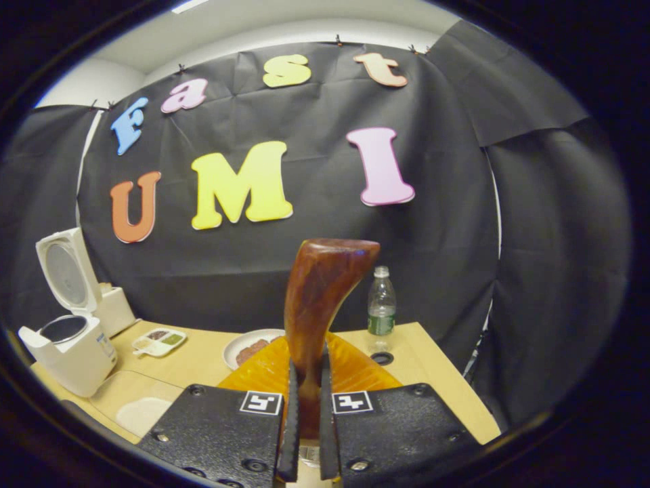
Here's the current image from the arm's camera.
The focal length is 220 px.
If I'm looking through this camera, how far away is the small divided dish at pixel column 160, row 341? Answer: 441 millimeters
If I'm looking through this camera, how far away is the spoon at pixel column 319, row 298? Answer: 85 millimeters
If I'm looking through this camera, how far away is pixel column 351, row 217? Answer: 643 millimeters
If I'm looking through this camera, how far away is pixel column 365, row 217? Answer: 640 millimeters
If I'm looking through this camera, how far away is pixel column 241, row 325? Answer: 661 millimeters
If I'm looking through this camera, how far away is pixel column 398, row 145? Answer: 616 millimeters
